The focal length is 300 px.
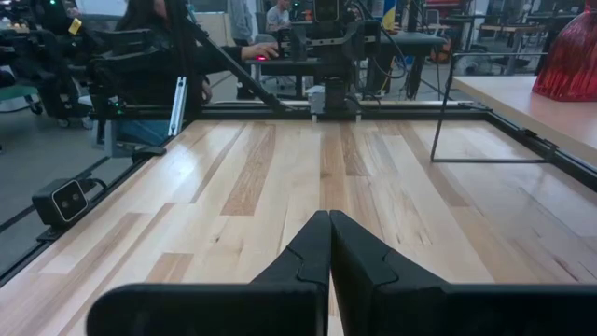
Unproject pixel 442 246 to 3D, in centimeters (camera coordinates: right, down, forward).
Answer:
(16.3, 8.8, 34.2)

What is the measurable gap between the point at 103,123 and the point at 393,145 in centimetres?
74.0

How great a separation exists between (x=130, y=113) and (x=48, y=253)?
52.3 centimetres

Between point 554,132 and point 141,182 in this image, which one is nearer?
point 554,132

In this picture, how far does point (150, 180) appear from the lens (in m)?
0.494

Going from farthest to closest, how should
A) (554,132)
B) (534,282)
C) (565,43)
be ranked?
1. (565,43)
2. (534,282)
3. (554,132)

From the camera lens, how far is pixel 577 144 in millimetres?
237

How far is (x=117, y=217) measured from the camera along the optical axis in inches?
15.97

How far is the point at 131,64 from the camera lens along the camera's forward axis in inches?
29.06

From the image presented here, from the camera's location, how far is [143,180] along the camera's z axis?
1.624ft

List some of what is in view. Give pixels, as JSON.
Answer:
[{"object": "person", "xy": [159, 37]}]

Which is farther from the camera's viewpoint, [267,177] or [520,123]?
[267,177]

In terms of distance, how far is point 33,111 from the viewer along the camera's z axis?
3.401 meters

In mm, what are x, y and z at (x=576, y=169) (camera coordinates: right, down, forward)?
(436, 0, 473)

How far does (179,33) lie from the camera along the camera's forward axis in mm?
677

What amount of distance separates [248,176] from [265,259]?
196mm

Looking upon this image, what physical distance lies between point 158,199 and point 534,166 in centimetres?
61.3

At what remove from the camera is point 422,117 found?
2.432 feet
